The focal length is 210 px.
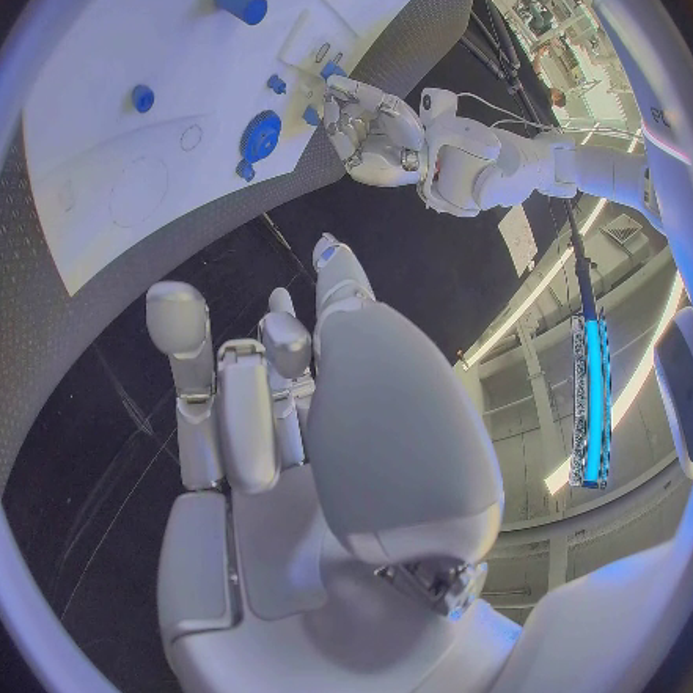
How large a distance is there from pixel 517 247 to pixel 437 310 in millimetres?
602

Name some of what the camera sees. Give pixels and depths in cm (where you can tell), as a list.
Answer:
- board (113, 179)
- blue gear (261, 132): 18.9 cm

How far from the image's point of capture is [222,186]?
0.22 m

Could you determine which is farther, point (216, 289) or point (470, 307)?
point (470, 307)

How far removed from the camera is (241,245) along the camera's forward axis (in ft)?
2.37

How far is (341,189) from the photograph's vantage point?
0.87 m

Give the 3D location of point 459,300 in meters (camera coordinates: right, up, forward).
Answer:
(0.619, 0.195, 1.052)

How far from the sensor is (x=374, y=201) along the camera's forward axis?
900mm

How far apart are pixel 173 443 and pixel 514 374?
3.38m

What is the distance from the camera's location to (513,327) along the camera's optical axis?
2.29 m

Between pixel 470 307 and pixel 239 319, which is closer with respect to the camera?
pixel 239 319

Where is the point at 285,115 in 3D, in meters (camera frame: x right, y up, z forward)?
(-0.083, 0.251, 0.213)

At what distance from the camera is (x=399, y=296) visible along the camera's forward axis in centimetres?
104.6

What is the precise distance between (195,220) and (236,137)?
0.11 metres

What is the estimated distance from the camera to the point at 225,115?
5.48 inches

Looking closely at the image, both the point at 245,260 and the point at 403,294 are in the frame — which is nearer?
the point at 245,260

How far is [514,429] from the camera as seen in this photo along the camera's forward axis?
2206 mm

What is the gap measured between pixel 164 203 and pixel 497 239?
133.7 centimetres
